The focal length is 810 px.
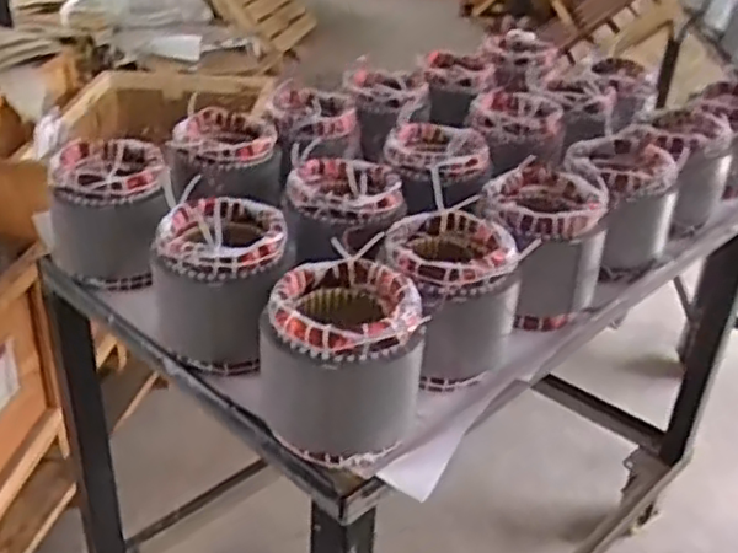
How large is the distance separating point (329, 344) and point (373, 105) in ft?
2.289

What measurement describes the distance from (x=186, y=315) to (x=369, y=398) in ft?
0.799

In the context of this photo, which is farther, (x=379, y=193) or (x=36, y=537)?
(x=36, y=537)

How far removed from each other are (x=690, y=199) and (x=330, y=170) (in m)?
0.614

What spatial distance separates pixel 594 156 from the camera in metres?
1.155

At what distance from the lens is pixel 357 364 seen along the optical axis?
0.733 m

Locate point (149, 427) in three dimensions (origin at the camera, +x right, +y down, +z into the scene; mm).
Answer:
(-522, 358, 1898)

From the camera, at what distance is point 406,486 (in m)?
0.783

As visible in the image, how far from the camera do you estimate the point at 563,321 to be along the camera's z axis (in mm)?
1029

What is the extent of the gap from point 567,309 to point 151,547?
0.934m

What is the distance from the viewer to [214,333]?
2.831 ft

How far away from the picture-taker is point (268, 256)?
2.854 feet

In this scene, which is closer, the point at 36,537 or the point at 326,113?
the point at 326,113

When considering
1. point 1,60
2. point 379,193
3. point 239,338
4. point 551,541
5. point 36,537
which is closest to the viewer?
point 239,338

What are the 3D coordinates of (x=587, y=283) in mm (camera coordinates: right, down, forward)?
(272, 9, 1026)

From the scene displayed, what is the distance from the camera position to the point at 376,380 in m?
0.757

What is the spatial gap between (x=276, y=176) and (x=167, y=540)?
777mm

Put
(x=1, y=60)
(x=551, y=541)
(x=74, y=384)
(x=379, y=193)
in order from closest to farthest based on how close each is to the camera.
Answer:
(x=379, y=193) → (x=74, y=384) → (x=551, y=541) → (x=1, y=60)

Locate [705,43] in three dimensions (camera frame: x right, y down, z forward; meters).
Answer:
(1.048, -0.727, 2.584)

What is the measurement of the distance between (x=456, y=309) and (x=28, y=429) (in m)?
1.143

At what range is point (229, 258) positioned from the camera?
833 millimetres

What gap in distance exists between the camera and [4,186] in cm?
204.9
